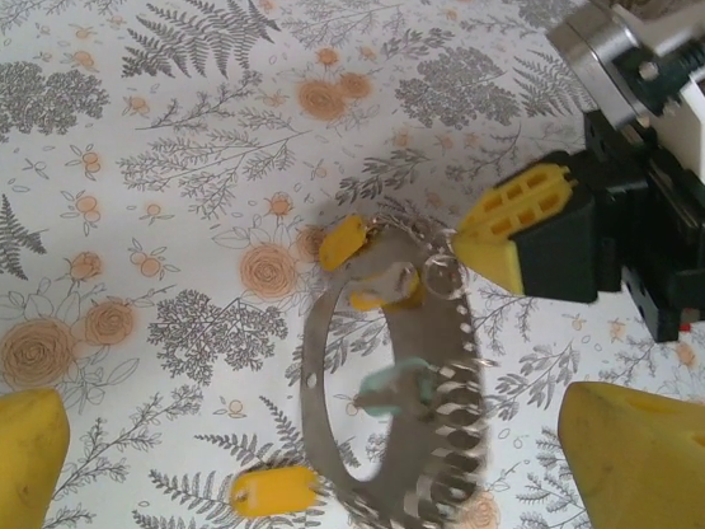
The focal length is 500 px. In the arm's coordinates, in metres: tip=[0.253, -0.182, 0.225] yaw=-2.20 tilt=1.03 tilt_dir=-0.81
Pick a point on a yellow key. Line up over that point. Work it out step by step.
Yellow key: pixel (381, 293)
Where the gripper would land: (199, 488)
Error right in the picture: about 0.082 m
Error up in the picture: about 0.093 m
Picture right, in the arm's axes = (cos(yaw), sin(yaw)) = (cos(-2.20), sin(-2.20)) = (-0.589, -0.808)
Picture up, in the arm's axes = (-sin(yaw), cos(yaw)) = (0.808, -0.589)
Move = error right * picture right + error up * picture up = 0.082 * (-0.589, -0.808) + 0.093 * (0.808, -0.589) = (0.027, -0.121) m
Goal = tip + move = (0.253, -0.182) + (0.027, -0.121) = (0.280, -0.303) m
Distance to move = sqrt(0.027^2 + (-0.121)^2) = 0.124 m
Lined up already (within 0.02 m)? 0.124 >= 0.02, so no
